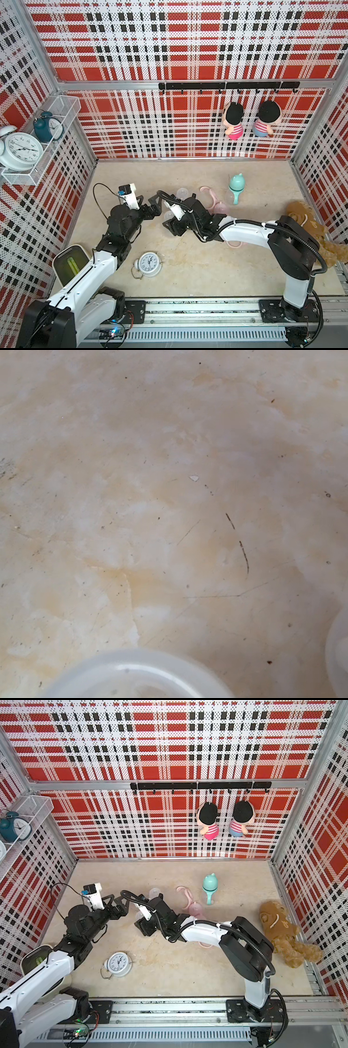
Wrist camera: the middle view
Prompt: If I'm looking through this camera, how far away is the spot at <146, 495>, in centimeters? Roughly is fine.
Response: From where the picture was taken, the spot at <146, 495> is about 26 centimeters away.

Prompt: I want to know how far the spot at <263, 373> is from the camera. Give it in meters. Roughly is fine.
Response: The spot at <263, 373> is at a depth of 0.32 meters.

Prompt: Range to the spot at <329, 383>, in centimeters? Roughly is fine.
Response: The estimated depth of the spot at <329, 383> from the camera is 31 centimeters.

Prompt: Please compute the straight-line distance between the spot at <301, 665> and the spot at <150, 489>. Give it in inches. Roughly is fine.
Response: distance from the spot at <301, 665> to the spot at <150, 489> is roughly 6 inches

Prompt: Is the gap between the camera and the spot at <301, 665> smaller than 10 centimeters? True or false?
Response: False.

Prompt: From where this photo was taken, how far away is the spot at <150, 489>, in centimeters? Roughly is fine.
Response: Relative to the camera, the spot at <150, 489> sits at a depth of 26 centimeters.

